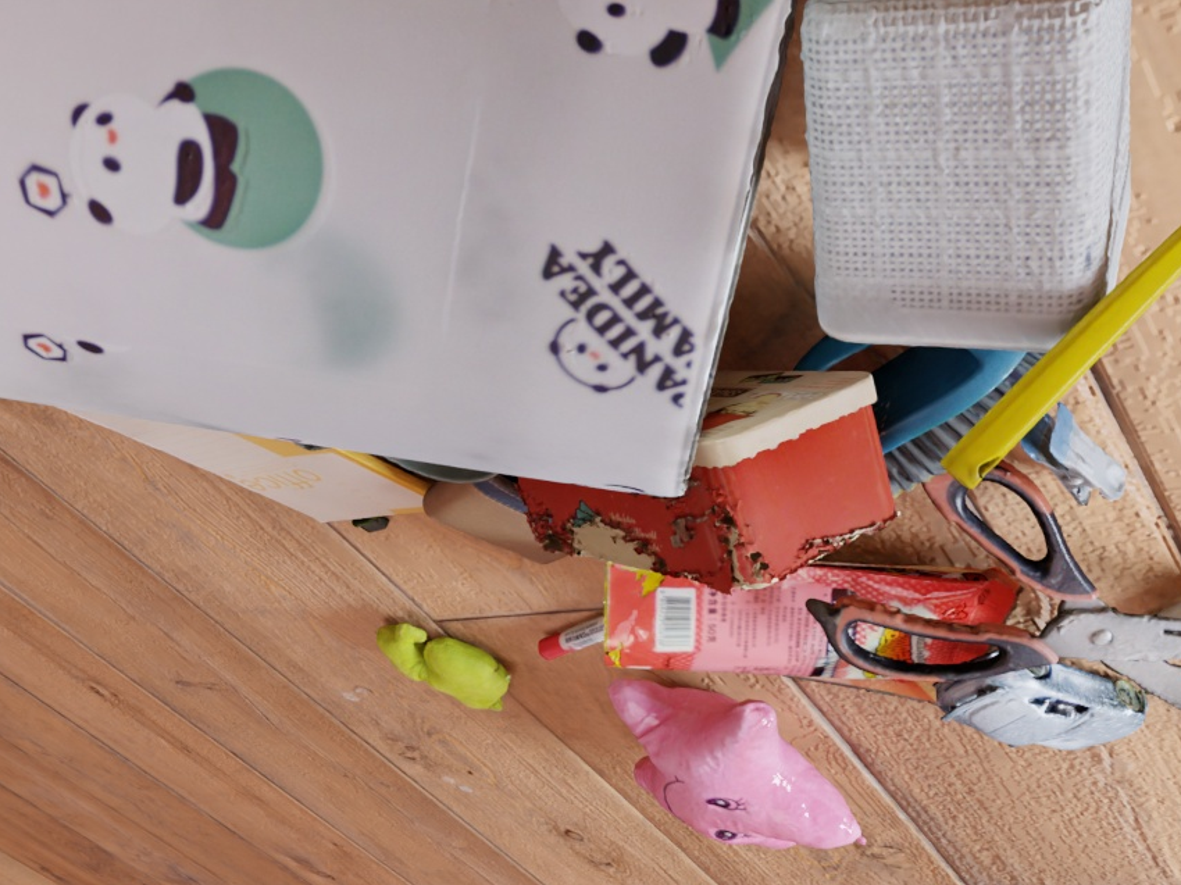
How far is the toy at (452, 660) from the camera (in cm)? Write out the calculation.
Endpoints: (378, 629), (507, 692)
Actual size ~ 10.5 cm
Size in the image = sqrt((507 - 378)**2 + (692 - 629)**2) = 144 px
Focal length ~ 1270 px
Distance from the camera = focal length * actual size / size in the image = 1270 * 10.5 / 144 = 92.6 cm
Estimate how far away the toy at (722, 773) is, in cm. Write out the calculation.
Endpoints: (610, 684), (861, 843)
Actual size ~ 19.4 cm
Size in the image = sqrt((861 - 610)**2 + (843 - 684)**2) = 297 px
Distance from the camera = focal length * actual size / size in the image = 1270 * 19.4 / 297 = 83.0 cm
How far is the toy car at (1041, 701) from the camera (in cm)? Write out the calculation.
Endpoints: (937, 696), (1145, 713)
Actual size ~ 10.8 cm
Size in the image = sqrt((1145 - 937)**2 + (713 - 696)**2) = 209 px
Distance from the camera = focal length * actual size / size in the image = 1270 * 10.8 / 209 = 65.6 cm
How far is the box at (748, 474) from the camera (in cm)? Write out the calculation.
Endpoints: (543, 547), (873, 379)
Actual size ~ 15.5 cm
Size in the image = sqrt((873 - 543)**2 + (547 - 379)**2) = 370 px
Distance from the camera = focal length * actual size / size in the image = 1270 * 15.5 / 370 = 53.2 cm
